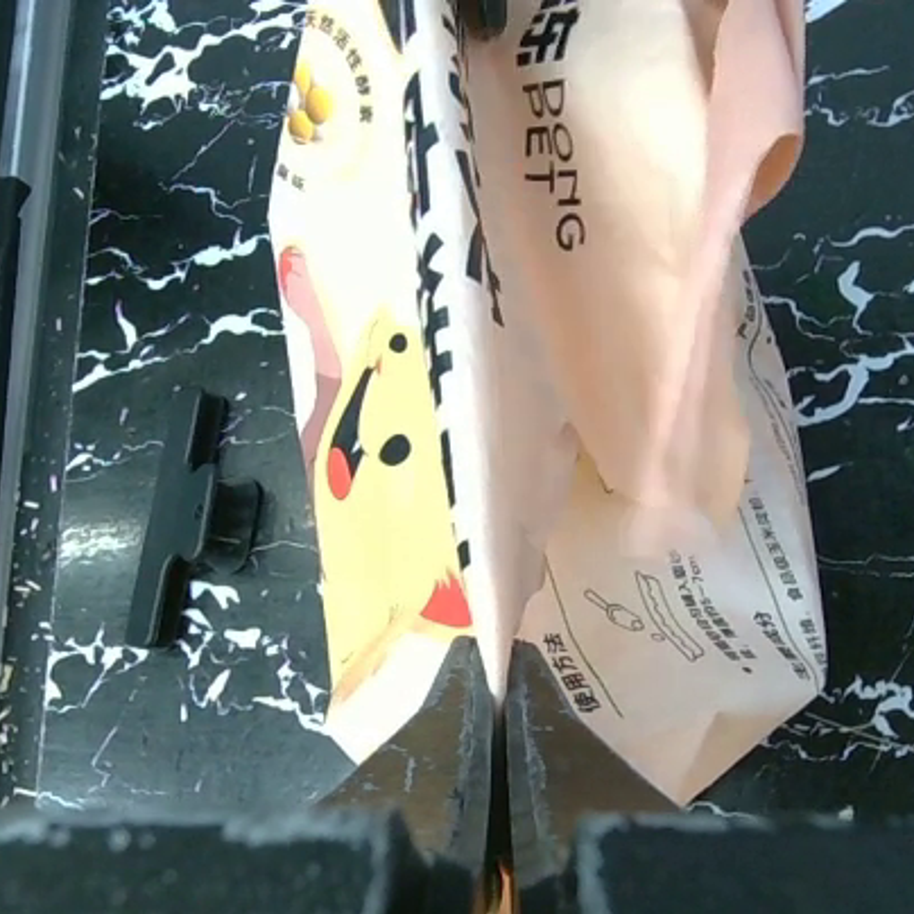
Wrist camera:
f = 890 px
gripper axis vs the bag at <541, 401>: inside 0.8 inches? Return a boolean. false
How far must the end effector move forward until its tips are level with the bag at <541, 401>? 1.1 inches
